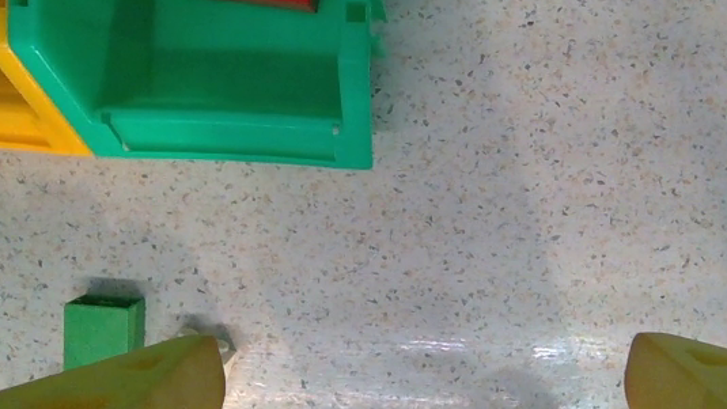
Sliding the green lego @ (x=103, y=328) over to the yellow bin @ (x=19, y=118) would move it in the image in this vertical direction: up.
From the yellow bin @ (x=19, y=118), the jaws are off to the right as seen in the photo.
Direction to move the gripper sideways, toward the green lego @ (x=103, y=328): left.
